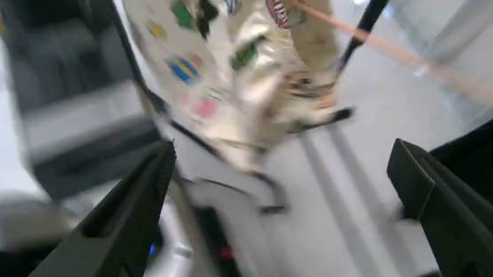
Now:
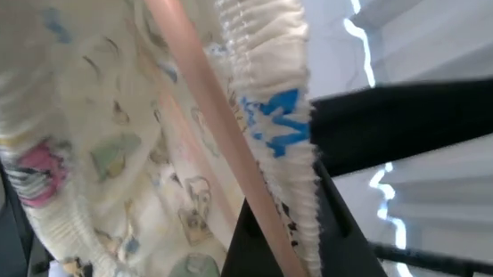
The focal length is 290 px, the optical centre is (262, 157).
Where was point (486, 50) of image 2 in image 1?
out of view
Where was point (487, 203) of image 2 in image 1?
out of view
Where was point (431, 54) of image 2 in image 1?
out of view
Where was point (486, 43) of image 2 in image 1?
out of view
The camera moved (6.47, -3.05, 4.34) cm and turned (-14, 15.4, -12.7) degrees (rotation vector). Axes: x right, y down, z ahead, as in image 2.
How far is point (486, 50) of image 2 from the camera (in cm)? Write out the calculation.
In image 1: out of view, so can't triangulate
Depth ≈ 99.3 cm
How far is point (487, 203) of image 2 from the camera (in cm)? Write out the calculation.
In image 1: out of view, so can't triangulate
Depth ≈ 109.8 cm
